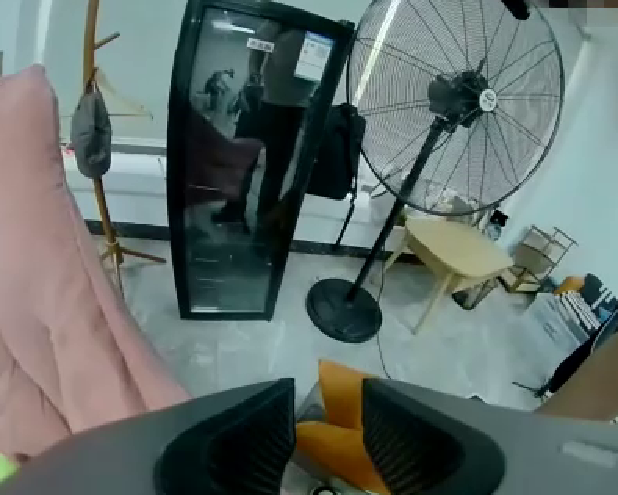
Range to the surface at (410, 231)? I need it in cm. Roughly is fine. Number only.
112
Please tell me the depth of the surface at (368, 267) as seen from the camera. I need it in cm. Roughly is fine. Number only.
101
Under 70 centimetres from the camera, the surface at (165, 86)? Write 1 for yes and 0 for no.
0
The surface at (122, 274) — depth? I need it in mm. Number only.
967
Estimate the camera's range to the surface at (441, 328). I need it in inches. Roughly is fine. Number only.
49
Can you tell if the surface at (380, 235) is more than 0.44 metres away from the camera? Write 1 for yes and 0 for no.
1
